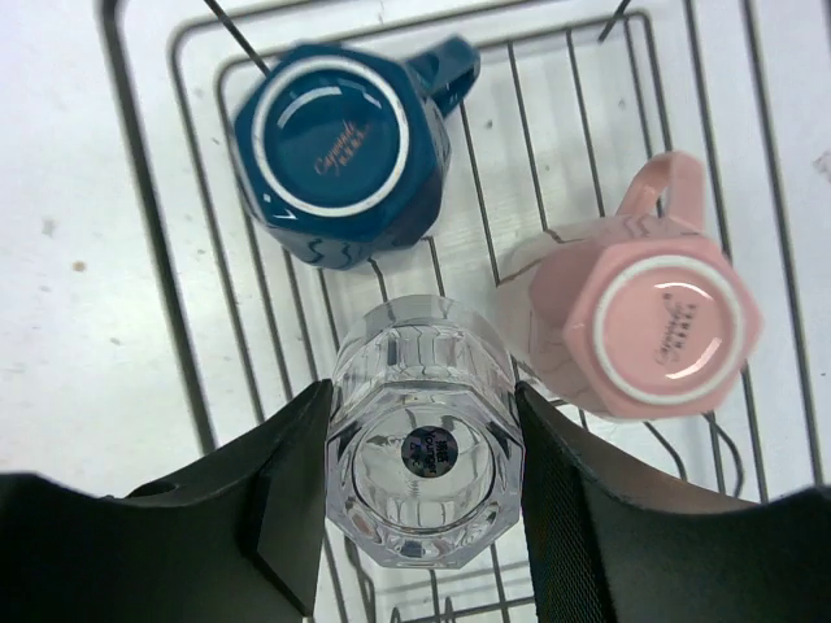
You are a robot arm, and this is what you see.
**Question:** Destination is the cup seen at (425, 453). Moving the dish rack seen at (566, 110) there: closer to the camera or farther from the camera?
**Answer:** Closer

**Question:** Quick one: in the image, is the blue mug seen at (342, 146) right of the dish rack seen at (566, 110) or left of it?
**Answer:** Left

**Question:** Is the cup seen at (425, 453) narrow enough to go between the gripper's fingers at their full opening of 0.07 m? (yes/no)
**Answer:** Yes

